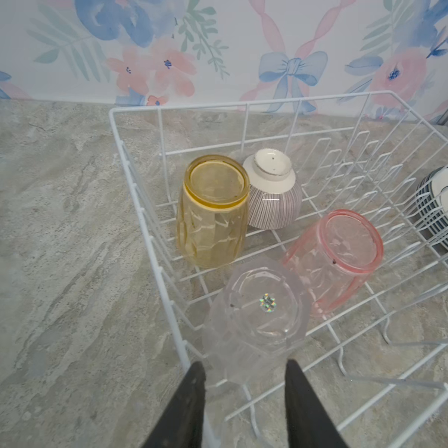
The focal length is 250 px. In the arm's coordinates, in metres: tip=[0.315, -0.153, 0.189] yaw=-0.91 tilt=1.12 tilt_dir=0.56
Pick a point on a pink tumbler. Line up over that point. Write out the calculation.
Pink tumbler: pixel (333, 260)
Going straight down, the gripper lands at: (205, 409)
Offset right in the image ≈ 0.092 m
Offset up in the image ≈ 0.093 m
Image right, in the arm's axes = (cos(yaw), sin(yaw)) = (cos(-0.91), sin(-0.91)) = (0.614, -0.790)
Image up, in the arm's axes = (-sin(yaw), cos(yaw)) = (0.790, 0.614)
Move = offset right · image right + offset up · image up = 0.092 · (0.614, -0.790) + 0.093 · (0.790, 0.614) = (0.130, -0.016) m
New position = tip + move = (0.315, -0.153) + (0.130, -0.016) = (0.445, -0.169) m
Distance to move = √(0.130² + (-0.016)²) = 0.131 m
Lined up before moving (within 0.02 m)? 0.131 ≥ 0.02, so no
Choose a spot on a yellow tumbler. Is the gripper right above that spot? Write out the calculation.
Yellow tumbler: pixel (212, 209)
Going straight down, the gripper lands at: (205, 409)
Offset right in the image ≈ -0.013 m, ignoring height (the point only appears right of the landing spot because of the viewpoint)
Offset up in the image ≈ 0.129 m
Image right, in the arm's axes = (cos(yaw), sin(yaw)) = (cos(-0.91), sin(-0.91)) = (0.614, -0.790)
Image up, in the arm's axes = (-sin(yaw), cos(yaw)) = (0.790, 0.614)
Move = offset right · image right + offset up · image up = -0.013 · (0.614, -0.790) + 0.129 · (0.790, 0.614) = (0.094, 0.089) m
New position = tip + move = (0.315, -0.153) + (0.094, 0.089) = (0.409, -0.064) m
Distance to move = √(0.094² + 0.089²) = 0.129 m
Lined up (within 0.02 m)? 0.129 ≥ 0.02, so no
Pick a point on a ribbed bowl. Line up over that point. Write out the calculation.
Ribbed bowl: pixel (274, 189)
Going straight down, the gripper lands at: (205, 409)
Offset right in the image ≈ 0.059 m
Offset up in the image ≈ 0.200 m
Image right, in the arm's axes = (cos(yaw), sin(yaw)) = (cos(-0.91), sin(-0.91)) = (0.614, -0.790)
Image up, in the arm's axes = (-sin(yaw), cos(yaw)) = (0.790, 0.614)
Move = offset right · image right + offset up · image up = 0.059 · (0.614, -0.790) + 0.200 · (0.790, 0.614) = (0.194, 0.076) m
New position = tip + move = (0.315, -0.153) + (0.194, 0.076) = (0.509, -0.077) m
Distance to move = √(0.194² + 0.076²) = 0.208 m
Lined up before moving (within 0.02 m)? 0.208 ≥ 0.02, so no
